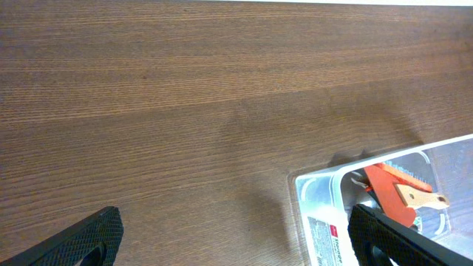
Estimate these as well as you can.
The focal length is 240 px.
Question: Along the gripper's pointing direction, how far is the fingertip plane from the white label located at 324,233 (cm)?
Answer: 13.0

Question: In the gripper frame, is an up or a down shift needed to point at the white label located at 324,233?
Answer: down

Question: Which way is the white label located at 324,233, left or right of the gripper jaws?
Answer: right

